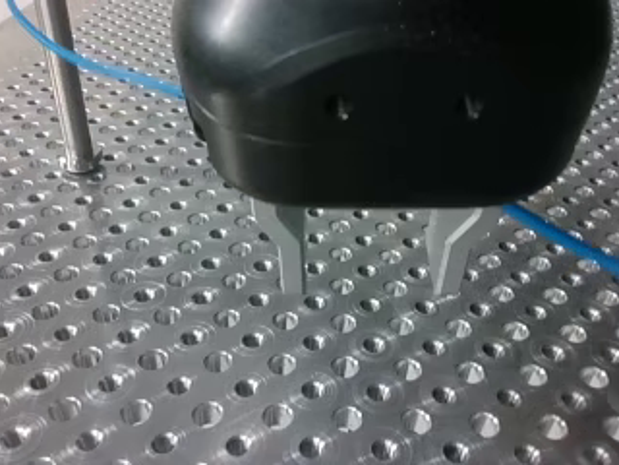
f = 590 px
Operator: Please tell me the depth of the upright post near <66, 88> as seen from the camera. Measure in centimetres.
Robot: approximately 25.6 centimetres
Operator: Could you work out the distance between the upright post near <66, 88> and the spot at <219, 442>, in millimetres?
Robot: approximately 171 millimetres
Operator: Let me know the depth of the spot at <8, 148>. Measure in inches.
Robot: approximately 11.6 inches
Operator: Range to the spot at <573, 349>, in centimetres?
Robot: approximately 19.6 centimetres
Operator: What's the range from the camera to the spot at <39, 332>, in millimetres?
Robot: approximately 193 millimetres
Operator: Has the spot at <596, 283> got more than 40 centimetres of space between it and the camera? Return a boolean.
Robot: false
